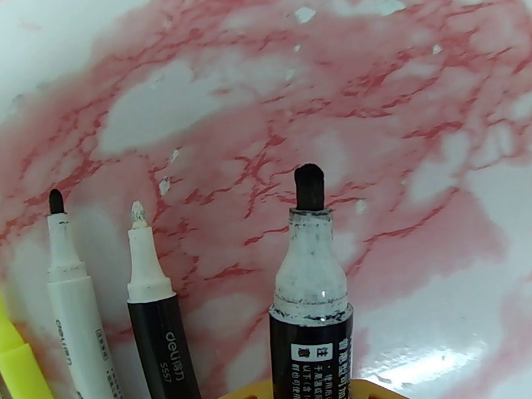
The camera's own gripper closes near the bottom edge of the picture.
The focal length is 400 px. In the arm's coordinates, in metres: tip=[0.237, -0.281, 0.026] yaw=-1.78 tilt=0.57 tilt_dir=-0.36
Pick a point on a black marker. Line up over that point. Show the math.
Black marker: pixel (310, 333)
Where the gripper would land: (291, 384)
Gap right in the image ≈ 0.001 m
Gap up in the image ≈ 0.021 m
Image right, in the arm's axes = (cos(yaw), sin(yaw)) = (cos(-1.78), sin(-1.78)) = (-0.208, -0.978)
Image up, in the arm's axes = (-sin(yaw), cos(yaw)) = (0.978, -0.208)
Move = gap right · image right + gap up · image up = 0.001 · (-0.208, -0.978) + 0.021 · (0.978, -0.208) = (0.020, -0.005) m
Goal = tip + move = (0.237, -0.281) + (0.020, -0.005) = (0.257, -0.286) m
Distance to move = √(0.020² + (-0.005)²) = 0.021 m
Lined up before the move (within 0.02 m)? 0.021 ≥ 0.02, so no
